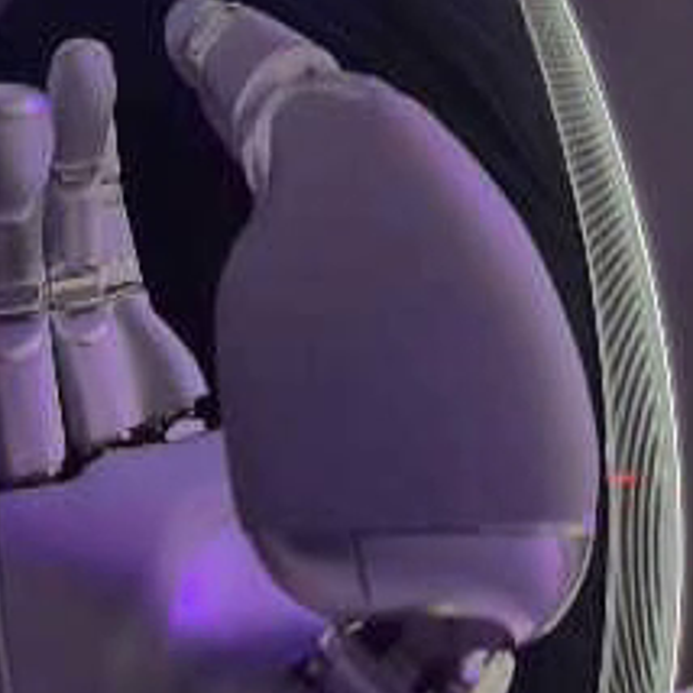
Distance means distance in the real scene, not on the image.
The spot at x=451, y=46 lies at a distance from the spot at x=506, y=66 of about 1.1 feet.
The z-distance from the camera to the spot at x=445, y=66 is 4.3 feet.
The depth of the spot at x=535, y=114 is 5.3 feet.
